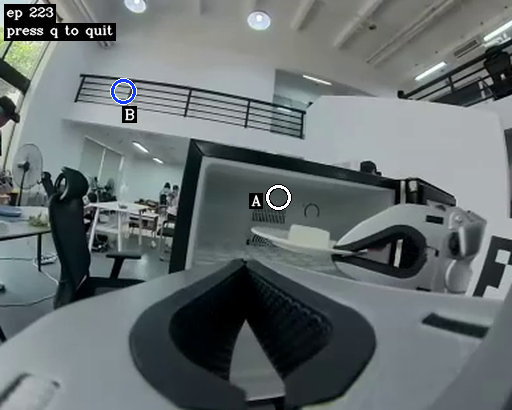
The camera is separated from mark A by 0.52 m.
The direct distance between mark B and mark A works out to 5.29 m.
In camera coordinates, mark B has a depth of 3.74 m.
